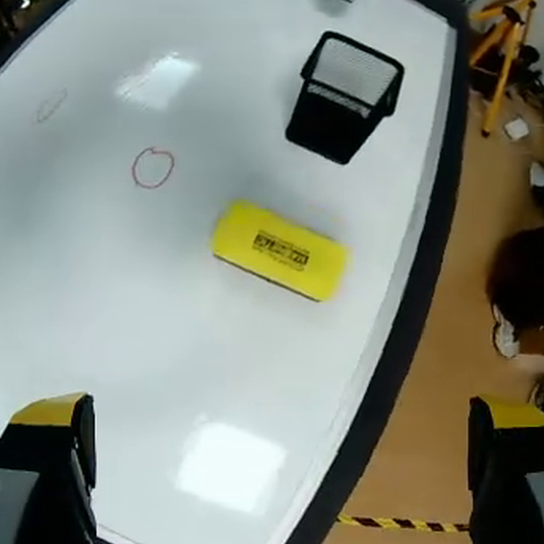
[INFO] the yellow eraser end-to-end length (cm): 10.9
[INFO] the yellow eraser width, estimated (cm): 4.8
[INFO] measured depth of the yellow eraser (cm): 26.9
